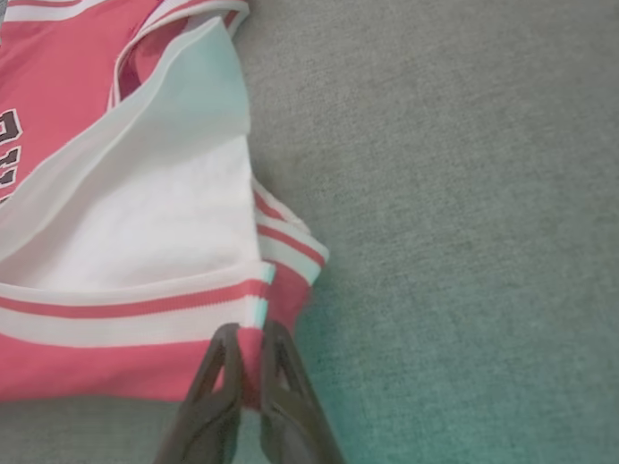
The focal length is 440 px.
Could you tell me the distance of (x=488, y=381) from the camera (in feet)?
0.408

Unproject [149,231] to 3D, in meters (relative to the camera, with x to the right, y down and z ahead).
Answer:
(-0.051, -0.001, 0.136)

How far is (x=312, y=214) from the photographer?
160 millimetres

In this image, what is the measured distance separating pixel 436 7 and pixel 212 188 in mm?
124

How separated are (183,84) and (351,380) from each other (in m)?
0.109

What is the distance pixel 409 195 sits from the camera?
15.6 cm

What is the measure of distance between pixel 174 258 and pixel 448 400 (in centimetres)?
8.8

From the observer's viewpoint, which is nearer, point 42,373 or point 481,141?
point 42,373

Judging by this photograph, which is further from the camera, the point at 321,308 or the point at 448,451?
the point at 321,308

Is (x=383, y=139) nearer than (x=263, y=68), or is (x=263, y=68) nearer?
(x=383, y=139)

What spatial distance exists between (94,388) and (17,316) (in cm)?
4.1

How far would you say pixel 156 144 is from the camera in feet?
0.495

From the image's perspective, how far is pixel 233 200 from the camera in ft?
0.448

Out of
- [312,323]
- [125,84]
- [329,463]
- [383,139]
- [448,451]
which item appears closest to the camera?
[329,463]

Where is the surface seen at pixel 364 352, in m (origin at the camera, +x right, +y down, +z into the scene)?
(0.017, 0.037, 0.134)

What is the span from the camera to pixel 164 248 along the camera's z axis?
0.129 m

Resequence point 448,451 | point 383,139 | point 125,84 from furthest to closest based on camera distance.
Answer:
point 125,84
point 383,139
point 448,451

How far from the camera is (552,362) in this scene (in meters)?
0.124

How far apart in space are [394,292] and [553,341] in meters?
0.044

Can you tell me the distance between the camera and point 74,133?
201 mm

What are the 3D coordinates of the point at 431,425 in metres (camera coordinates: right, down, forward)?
(0.034, 0.054, 0.122)

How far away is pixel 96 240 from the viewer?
14.1cm

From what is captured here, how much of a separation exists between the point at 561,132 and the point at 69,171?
0.162 m
